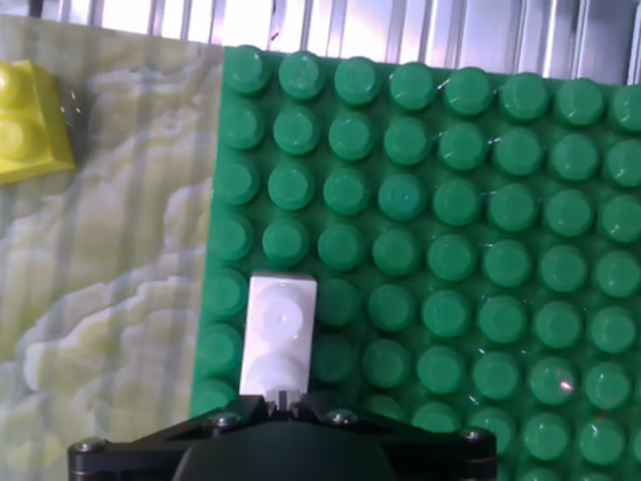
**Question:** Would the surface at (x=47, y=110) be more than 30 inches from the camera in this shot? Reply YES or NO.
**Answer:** NO

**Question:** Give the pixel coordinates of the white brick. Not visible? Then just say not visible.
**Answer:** (x=281, y=333)

